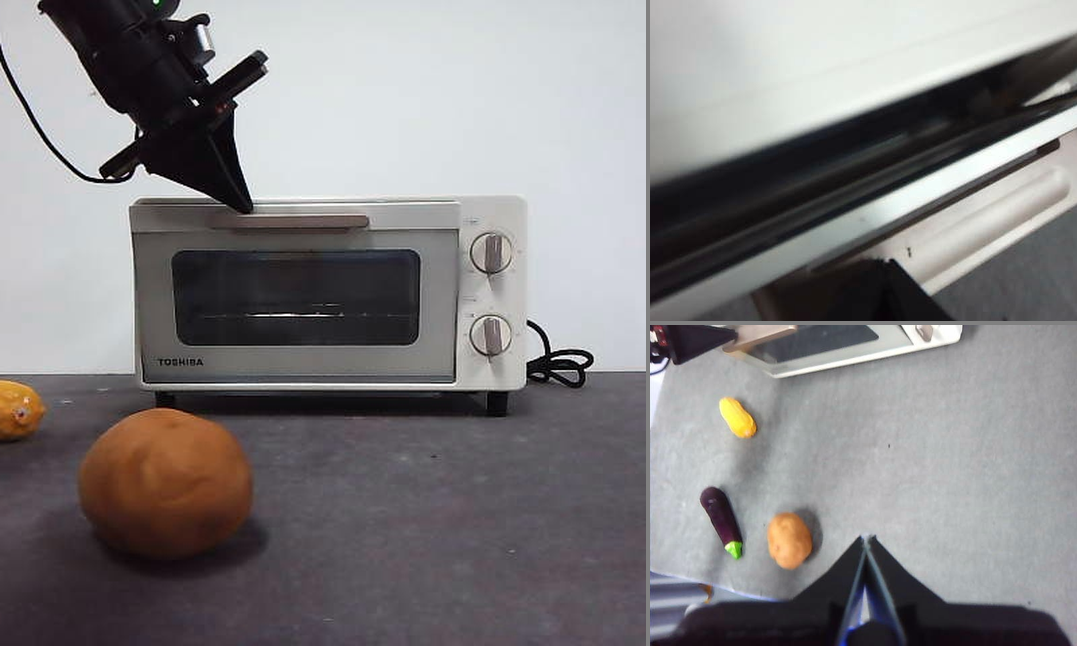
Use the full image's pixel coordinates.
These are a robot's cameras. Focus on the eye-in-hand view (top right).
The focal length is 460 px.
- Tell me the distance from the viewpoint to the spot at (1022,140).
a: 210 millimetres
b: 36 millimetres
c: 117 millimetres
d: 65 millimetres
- c
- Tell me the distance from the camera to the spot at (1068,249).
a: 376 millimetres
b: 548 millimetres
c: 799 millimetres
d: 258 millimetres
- a
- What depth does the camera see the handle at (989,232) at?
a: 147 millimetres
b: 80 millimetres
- a
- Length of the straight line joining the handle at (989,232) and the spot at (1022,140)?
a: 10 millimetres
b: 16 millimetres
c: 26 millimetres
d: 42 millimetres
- d
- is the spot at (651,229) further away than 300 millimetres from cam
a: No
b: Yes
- a
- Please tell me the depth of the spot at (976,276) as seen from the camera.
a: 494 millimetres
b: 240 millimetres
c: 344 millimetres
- c
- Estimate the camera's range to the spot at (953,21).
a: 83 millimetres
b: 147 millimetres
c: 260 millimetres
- b
